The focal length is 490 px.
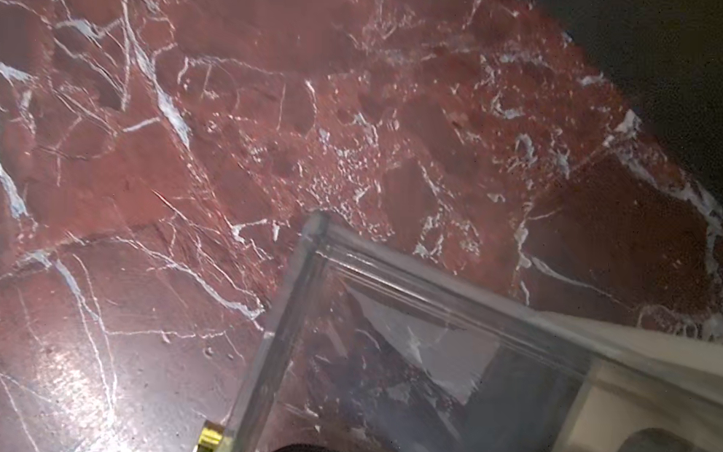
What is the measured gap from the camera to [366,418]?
0.272 meters

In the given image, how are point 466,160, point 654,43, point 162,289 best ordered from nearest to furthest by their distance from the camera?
point 654,43, point 162,289, point 466,160

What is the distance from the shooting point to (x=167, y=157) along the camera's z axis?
272 mm

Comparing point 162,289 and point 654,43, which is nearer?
point 654,43

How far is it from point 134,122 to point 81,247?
0.074 metres

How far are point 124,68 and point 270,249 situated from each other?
0.427ft

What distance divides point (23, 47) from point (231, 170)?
0.462 ft

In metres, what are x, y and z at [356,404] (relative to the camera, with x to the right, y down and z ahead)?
(-0.004, 0.093, 0.273)

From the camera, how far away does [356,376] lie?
0.274 m

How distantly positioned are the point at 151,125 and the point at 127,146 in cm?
1.8

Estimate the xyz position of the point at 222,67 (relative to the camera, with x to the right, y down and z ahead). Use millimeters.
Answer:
(-82, -85, 279)

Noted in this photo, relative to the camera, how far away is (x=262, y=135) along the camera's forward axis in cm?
27.9

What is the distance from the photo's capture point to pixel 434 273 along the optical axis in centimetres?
28.2

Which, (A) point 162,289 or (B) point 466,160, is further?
(B) point 466,160

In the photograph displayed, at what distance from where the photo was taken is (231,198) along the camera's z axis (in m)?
0.274

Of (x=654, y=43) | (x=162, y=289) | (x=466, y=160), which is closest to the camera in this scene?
(x=654, y=43)

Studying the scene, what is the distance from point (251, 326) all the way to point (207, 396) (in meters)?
0.044

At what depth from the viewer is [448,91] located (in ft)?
0.955

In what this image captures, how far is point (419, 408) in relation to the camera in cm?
27.5

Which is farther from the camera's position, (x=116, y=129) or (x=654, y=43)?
(x=116, y=129)

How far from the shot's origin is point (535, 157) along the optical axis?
29.3 cm

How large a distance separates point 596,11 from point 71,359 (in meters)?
0.324

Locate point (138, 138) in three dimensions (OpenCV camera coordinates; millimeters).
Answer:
(-130, -47, 271)
